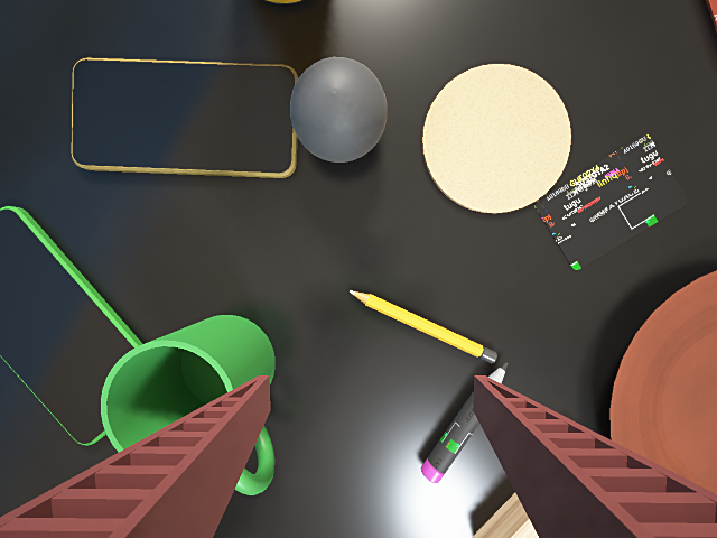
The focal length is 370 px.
Measure the coaster located at x=496, y=138 to the card located at x=611, y=202, straight line. Write numbers in words.

three inches

distance the ball located at x=338, y=109 and the spot at pixel x=89, y=123
Write numbers in words.

seven inches

The marker located at x=455, y=437 further away than the ball located at x=338, y=109? Write 1 for yes and 0 for no.

1

Please estimate how far the pencil located at x=427, y=326 lies from the spot at pixel x=187, y=211. Write numbers in words.

seven inches

what depth is the card located at x=611, y=202 at
Write numbers in words.

nine inches

Report the depth value at the phone located at x=183, y=118. Write numbers in words.

nine inches

